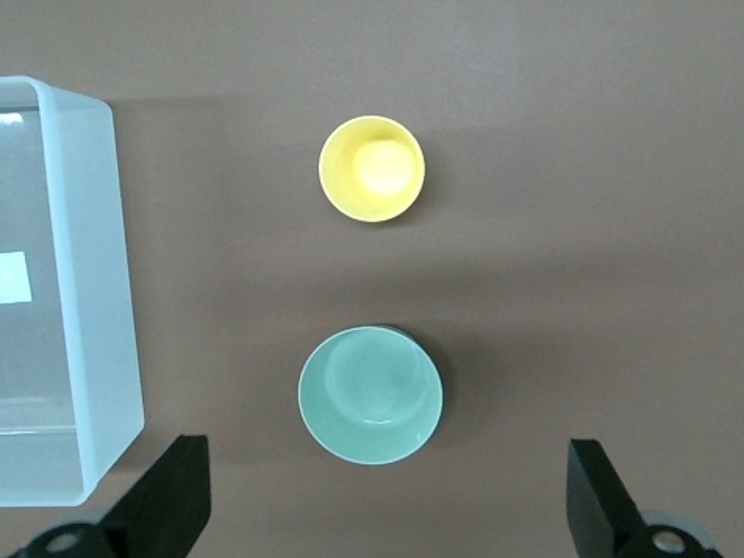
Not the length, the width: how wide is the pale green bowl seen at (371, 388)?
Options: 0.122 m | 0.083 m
0.122 m

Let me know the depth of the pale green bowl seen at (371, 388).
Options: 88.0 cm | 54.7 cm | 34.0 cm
54.7 cm

